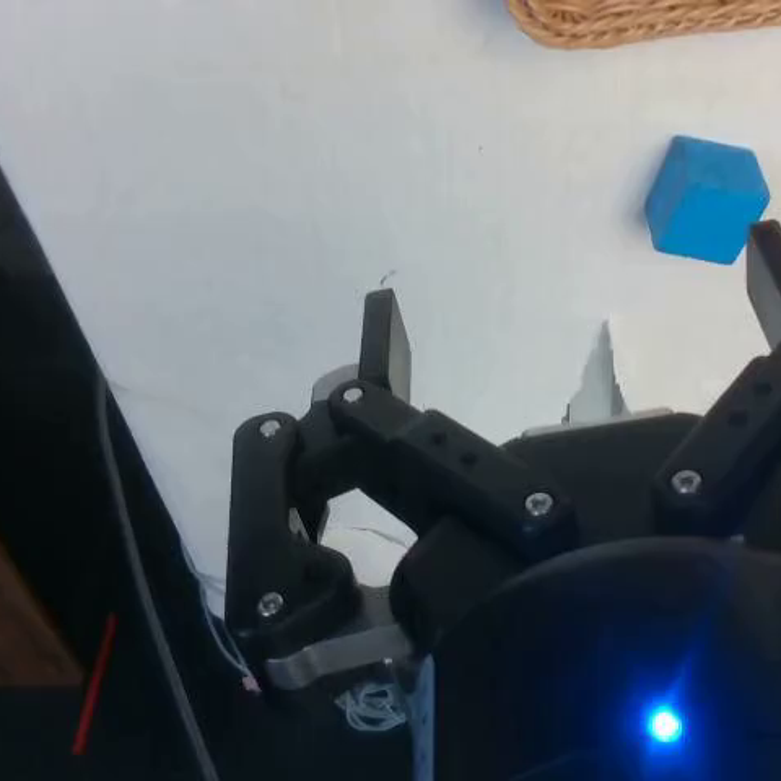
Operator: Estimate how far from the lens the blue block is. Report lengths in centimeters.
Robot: About 55.2 centimetres.
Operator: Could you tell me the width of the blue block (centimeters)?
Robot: About 7.4 centimetres.
